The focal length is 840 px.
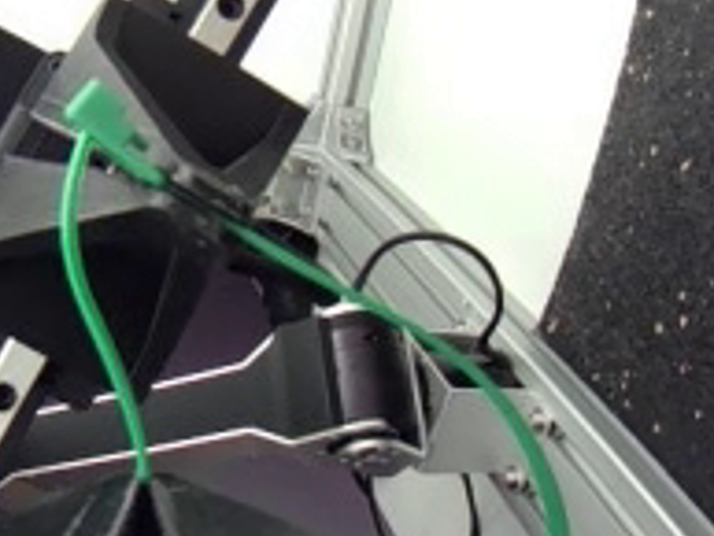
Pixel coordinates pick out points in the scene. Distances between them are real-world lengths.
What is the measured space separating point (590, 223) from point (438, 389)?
12.8 cm

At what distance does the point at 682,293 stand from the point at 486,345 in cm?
13.0

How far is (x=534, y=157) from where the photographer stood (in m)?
0.55

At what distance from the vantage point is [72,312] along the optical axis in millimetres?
153

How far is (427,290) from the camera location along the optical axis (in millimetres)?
594

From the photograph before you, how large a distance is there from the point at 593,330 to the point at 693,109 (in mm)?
135

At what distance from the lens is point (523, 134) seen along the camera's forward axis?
556 millimetres

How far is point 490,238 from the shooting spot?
0.59 metres

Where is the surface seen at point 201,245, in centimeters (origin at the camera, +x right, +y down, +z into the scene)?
(-1.9, -0.3, 10.1)

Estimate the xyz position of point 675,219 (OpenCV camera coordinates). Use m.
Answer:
(0.164, -0.024, 0.408)

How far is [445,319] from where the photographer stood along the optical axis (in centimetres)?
56.5

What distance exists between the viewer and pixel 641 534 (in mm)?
377

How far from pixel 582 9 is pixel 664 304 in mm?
195

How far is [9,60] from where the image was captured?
0.594 feet

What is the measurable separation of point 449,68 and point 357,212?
0.477 ft

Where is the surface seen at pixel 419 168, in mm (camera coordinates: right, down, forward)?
(53, -81, 689)

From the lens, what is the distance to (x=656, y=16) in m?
0.42

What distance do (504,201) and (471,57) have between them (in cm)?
12.1
